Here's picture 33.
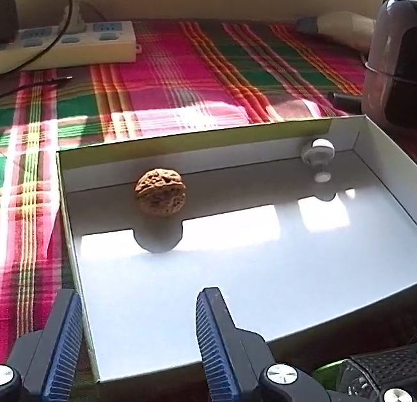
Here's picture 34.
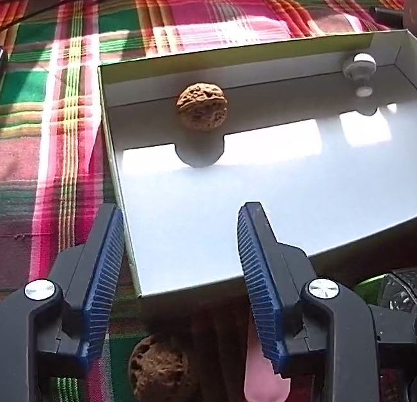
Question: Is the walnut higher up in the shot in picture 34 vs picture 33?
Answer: yes

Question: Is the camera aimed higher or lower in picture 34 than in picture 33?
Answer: lower

